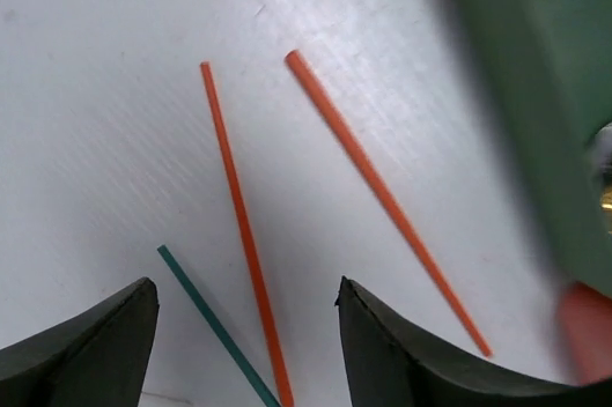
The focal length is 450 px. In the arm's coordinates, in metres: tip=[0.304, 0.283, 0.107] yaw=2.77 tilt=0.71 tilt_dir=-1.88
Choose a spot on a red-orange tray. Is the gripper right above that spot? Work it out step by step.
Red-orange tray: at (596, 330)
Where the gripper would land: (263, 239)
Offset right in the picture ~ 0.152 m
Offset up in the picture ~ -0.033 m
Picture right, in the arm's axes = (cos(yaw), sin(yaw)) = (cos(2.77), sin(2.77)) = (-0.932, 0.363)
Picture up, in the arm's axes = (-sin(yaw), cos(yaw)) = (-0.363, -0.932)
Move = offset right * picture right + offset up * picture up = 0.152 * (-0.932, 0.363) + (-0.033) * (-0.363, -0.932) = (-0.130, 0.086) m
Target = tip + move = (0.304, 0.283) + (-0.130, 0.086) = (0.174, 0.369) m
Distance to move = sqrt((-0.130)**2 + 0.086**2) = 0.156 m
Lined up (within 0.02 m)? 0.156 >= 0.02, so no
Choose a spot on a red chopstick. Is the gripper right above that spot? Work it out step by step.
Red chopstick: at (243, 231)
Where the gripper would land: (263, 239)
Offset right in the picture ~ -0.010 m
Offset up in the picture ~ 0.005 m
Picture right, in the arm's axes = (cos(yaw), sin(yaw)) = (cos(2.77), sin(2.77)) = (-0.932, 0.363)
Picture up, in the arm's axes = (-sin(yaw), cos(yaw)) = (-0.363, -0.932)
Move = offset right * picture right + offset up * picture up = -0.010 * (-0.932, 0.363) + 0.005 * (-0.363, -0.932) = (0.008, -0.008) m
Target = tip + move = (0.304, 0.283) + (0.008, -0.008) = (0.312, 0.275) m
Distance to move = sqrt(0.008**2 + (-0.008)**2) = 0.011 m
Lined up (within 0.02 m)? 0.011 < 0.02, so yes
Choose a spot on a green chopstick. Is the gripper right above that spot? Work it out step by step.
Green chopstick: at (249, 375)
Where the gripper would land: (263, 239)
Offset right in the picture ~ -0.008 m
Offset up in the picture ~ -0.078 m
Picture right, in the arm's axes = (cos(yaw), sin(yaw)) = (cos(2.77), sin(2.77)) = (-0.932, 0.363)
Picture up, in the arm's axes = (-sin(yaw), cos(yaw)) = (-0.363, -0.932)
Move = offset right * picture right + offset up * picture up = -0.008 * (-0.932, 0.363) + (-0.078) * (-0.363, -0.932) = (0.036, 0.070) m
Target = tip + move = (0.304, 0.283) + (0.036, 0.070) = (0.340, 0.353) m
Distance to move = sqrt(0.036**2 + 0.070**2) = 0.079 m
Lined up (within 0.02 m)? 0.079 >= 0.02, so no
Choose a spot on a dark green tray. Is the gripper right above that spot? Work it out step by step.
Dark green tray: at (545, 103)
Where the gripper would land: (263, 239)
Offset right in the picture ~ 0.112 m
Offset up in the picture ~ 0.064 m
Picture right, in the arm's axes = (cos(yaw), sin(yaw)) = (cos(2.77), sin(2.77)) = (-0.932, 0.363)
Picture up, in the arm's axes = (-sin(yaw), cos(yaw)) = (-0.363, -0.932)
Move = offset right * picture right + offset up * picture up = 0.112 * (-0.932, 0.363) + 0.064 * (-0.363, -0.932) = (-0.128, -0.019) m
Target = tip + move = (0.304, 0.283) + (-0.128, -0.019) = (0.176, 0.264) m
Distance to move = sqrt((-0.128)**2 + (-0.019)**2) = 0.129 m
Lined up (within 0.02 m)? 0.129 >= 0.02, so no
